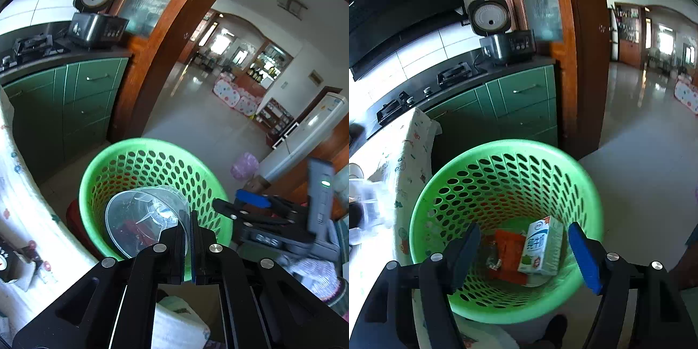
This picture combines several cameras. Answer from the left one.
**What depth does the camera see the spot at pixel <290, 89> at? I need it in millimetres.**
About 2765 millimetres from the camera.

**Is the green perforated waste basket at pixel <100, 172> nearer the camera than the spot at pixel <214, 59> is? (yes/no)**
yes

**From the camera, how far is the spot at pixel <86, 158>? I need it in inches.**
It's roughly 42.5 inches from the lens.

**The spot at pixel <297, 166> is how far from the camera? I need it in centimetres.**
Estimated at 87.8 centimetres.

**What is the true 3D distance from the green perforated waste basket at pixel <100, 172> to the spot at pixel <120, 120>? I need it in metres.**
They're about 0.931 metres apart.

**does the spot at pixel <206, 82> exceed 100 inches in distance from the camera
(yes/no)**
yes

